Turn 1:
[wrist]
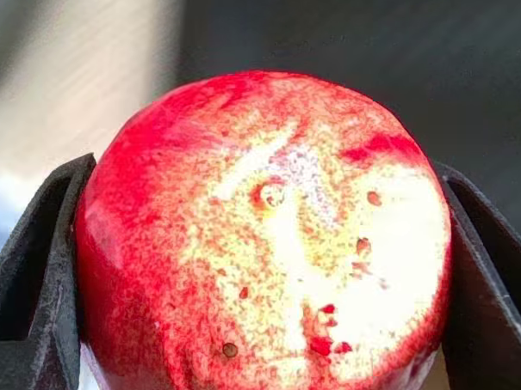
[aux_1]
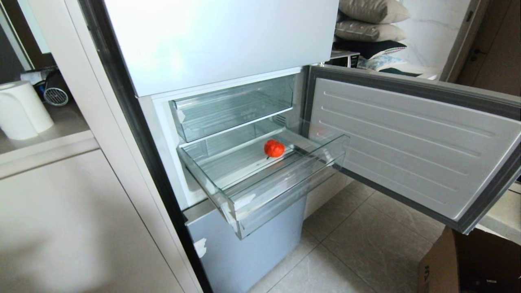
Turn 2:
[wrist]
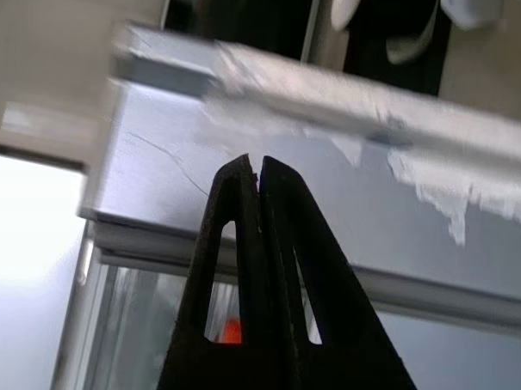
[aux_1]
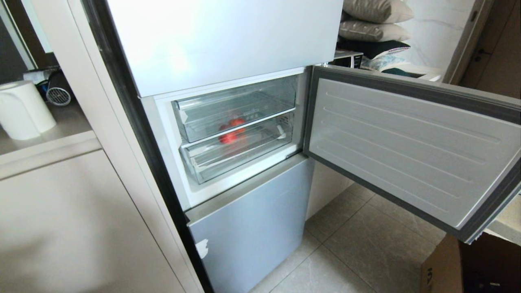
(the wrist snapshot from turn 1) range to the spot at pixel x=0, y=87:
35.6 cm.
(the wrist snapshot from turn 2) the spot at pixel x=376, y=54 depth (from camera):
78.8 cm.
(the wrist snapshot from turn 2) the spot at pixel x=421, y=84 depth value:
64.6 cm.
